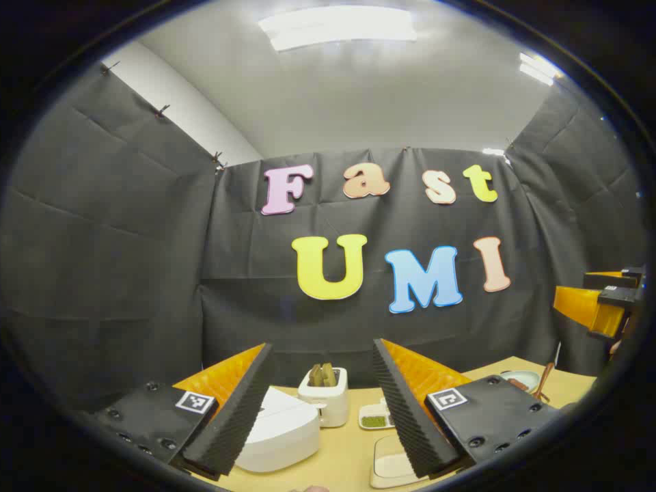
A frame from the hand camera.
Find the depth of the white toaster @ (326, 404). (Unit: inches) ~17.2 inches
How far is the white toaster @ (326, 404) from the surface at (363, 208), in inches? ~37.6 inches
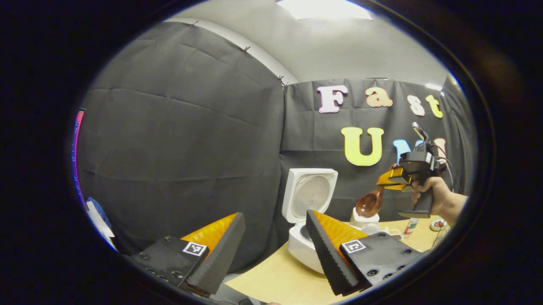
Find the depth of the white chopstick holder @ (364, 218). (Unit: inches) ~18.4 inches
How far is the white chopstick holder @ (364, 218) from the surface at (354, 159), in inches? ~21.2 inches
